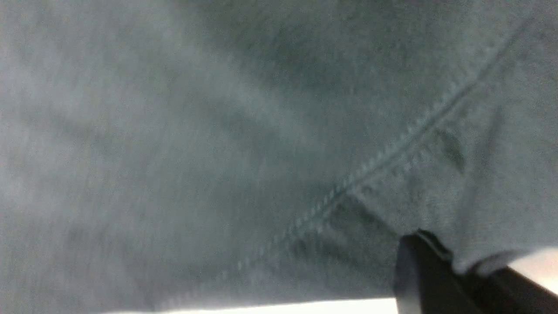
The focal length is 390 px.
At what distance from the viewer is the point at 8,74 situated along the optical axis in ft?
0.340

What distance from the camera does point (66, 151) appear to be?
0.382ft

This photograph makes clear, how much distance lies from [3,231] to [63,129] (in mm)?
46

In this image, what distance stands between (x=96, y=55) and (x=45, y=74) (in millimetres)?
16

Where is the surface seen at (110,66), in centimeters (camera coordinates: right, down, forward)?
(-4.5, -2.5, 10.1)

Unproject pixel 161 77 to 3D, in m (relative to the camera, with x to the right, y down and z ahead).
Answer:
(-0.032, -0.022, 0.102)

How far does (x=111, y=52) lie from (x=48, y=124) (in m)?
0.031

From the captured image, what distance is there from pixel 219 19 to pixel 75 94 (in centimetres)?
4.5

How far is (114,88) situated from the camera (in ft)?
0.344

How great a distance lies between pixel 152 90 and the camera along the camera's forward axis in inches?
4.12

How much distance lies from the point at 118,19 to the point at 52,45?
0.064 ft

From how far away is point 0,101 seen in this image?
4.24 inches

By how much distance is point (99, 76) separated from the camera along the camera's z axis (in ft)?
0.338

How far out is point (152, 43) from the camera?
0.098 metres

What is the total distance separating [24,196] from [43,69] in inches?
1.76

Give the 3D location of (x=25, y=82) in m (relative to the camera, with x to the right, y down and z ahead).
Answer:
(-0.069, -0.022, 0.105)

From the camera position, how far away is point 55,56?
0.330 feet

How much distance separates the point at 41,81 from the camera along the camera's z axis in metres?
0.105
